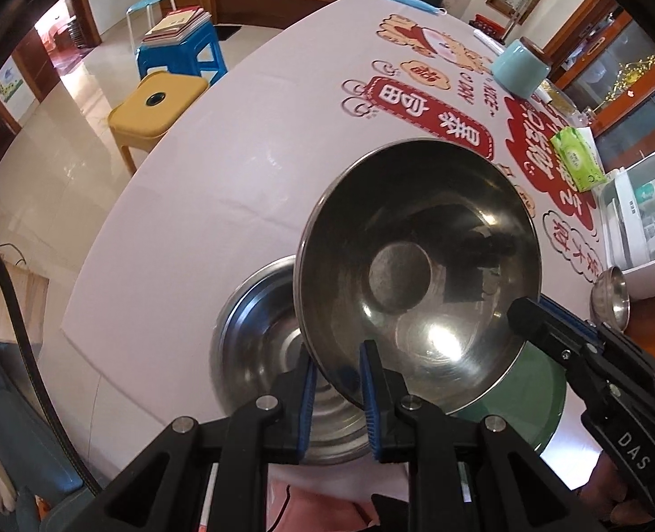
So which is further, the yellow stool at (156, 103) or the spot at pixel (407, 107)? the yellow stool at (156, 103)
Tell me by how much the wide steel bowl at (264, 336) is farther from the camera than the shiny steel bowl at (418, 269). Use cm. about 5.0 cm
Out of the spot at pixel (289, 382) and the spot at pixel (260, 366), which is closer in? the spot at pixel (289, 382)
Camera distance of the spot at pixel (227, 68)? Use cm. about 127.5 cm
